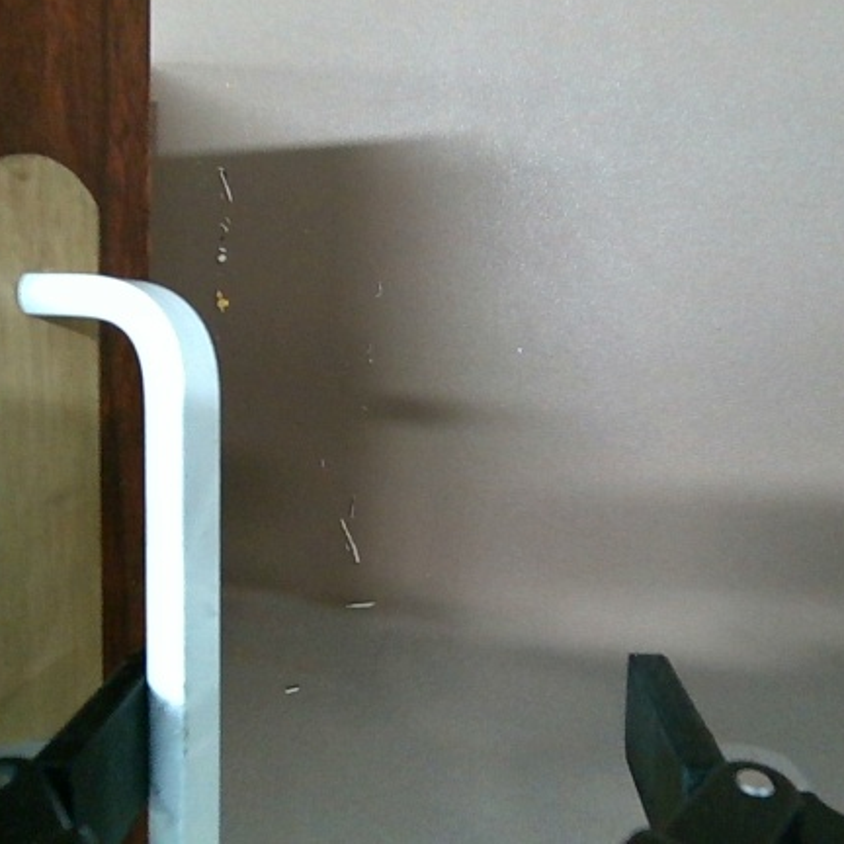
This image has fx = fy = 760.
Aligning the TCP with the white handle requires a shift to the left.
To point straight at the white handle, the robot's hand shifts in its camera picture up.
